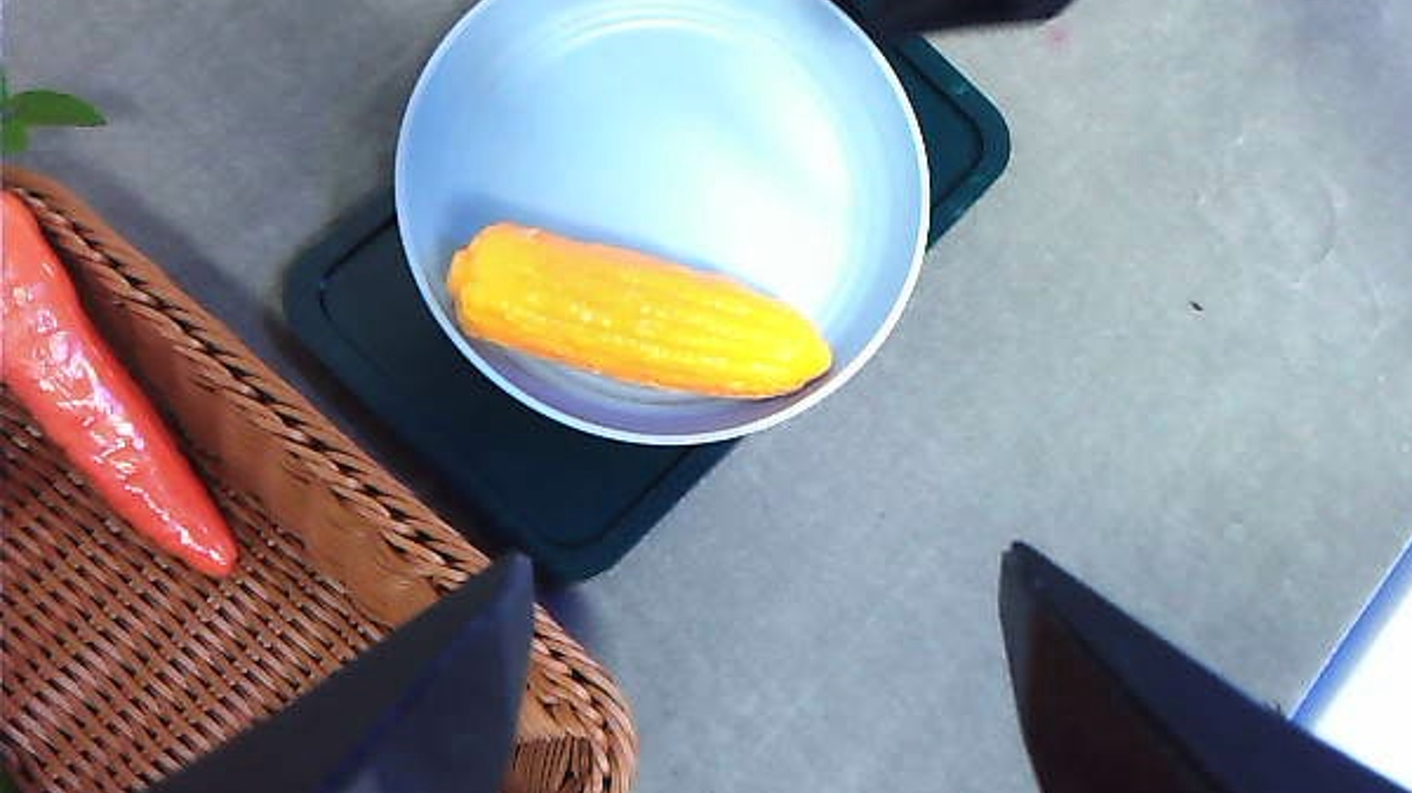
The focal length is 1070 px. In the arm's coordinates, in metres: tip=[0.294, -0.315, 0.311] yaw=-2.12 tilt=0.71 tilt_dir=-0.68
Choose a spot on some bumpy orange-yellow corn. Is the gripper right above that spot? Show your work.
Bumpy orange-yellow corn: pixel (638, 311)
Going straight down, the gripper lands at: (693, 663)
Offset right in the image: about -0.023 m
Offset up in the image: about 0.118 m
Image right, in the arm's axes = (cos(yaw), sin(yaw)) = (cos(-2.12), sin(-2.12)) = (-0.522, -0.853)
Image up, in the arm's axes = (-sin(yaw), cos(yaw)) = (0.853, -0.522)
Move = offset right * image right + offset up * image up = -0.023 * (-0.522, -0.853) + 0.118 * (0.853, -0.522) = (0.113, -0.042) m
Goal = tip + move = (0.294, -0.315) + (0.113, -0.042) = (0.407, -0.357) m
Distance to move = sqrt(0.113^2 + (-0.042)^2) = 0.121 m
Lined up (within 0.02 m)? 0.121 >= 0.02, so no
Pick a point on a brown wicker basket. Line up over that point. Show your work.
Brown wicker basket: pixel (165, 674)
Going straight down, the gripper lands at: (693, 663)
Offset right in the image: about -0.174 m
Offset up in the image: about -0.002 m
Image right, in the arm's axes = (cos(yaw), sin(yaw)) = (cos(-2.12), sin(-2.12)) = (-0.522, -0.853)
Image up, in the arm's axes = (-sin(yaw), cos(yaw)) = (0.853, -0.522)
Move = offset right * image right + offset up * image up = -0.174 * (-0.522, -0.853) + (-0.002) * (0.853, -0.522) = (0.089, 0.149) m
Goal = tip + move = (0.294, -0.315) + (0.089, 0.149) = (0.383, -0.166) m
Distance to move = sqrt(0.089^2 + 0.149^2) = 0.174 m
Already lined up (within 0.02 m)? 0.174 >= 0.02, so no
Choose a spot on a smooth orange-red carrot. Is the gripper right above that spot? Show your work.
Smooth orange-red carrot: pixel (92, 415)
Going straight down, the gripper lands at: (693, 663)
Offset right in the image: about -0.192 m
Offset up in the image: about 0.074 m
Image right, in the arm's axes = (cos(yaw), sin(yaw)) = (cos(-2.12), sin(-2.12)) = (-0.522, -0.853)
Image up, in the arm's axes = (-sin(yaw), cos(yaw)) = (0.853, -0.522)
Move = offset right * image right + offset up * image up = -0.192 * (-0.522, -0.853) + 0.074 * (0.853, -0.522) = (0.163, 0.125) m
Goal = tip + move = (0.294, -0.315) + (0.163, 0.125) = (0.457, -0.190) m
Distance to move = sqrt(0.163^2 + 0.125^2) = 0.205 m
Lined up (within 0.02 m)? 0.205 >= 0.02, so no
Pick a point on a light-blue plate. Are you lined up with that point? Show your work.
Light-blue plate: pixel (683, 83)
Going straight down, the gripper lands at: (693, 663)
Offset right in the image: about -0.008 m
Offset up in the image: about 0.232 m
Image right, in the arm's axes = (cos(yaw), sin(yaw)) = (cos(-2.12), sin(-2.12)) = (-0.522, -0.853)
Image up, in the arm's axes = (-sin(yaw), cos(yaw)) = (0.853, -0.522)
Move = offset right * image right + offset up * image up = -0.008 * (-0.522, -0.853) + 0.232 * (0.853, -0.522) = (0.202, -0.114) m
Goal = tip + move = (0.294, -0.315) + (0.202, -0.114) = (0.496, -0.429) m
Distance to move = sqrt(0.202^2 + (-0.114)^2) = 0.232 m
Lined up (within 0.02 m)? 0.232 >= 0.02, so no
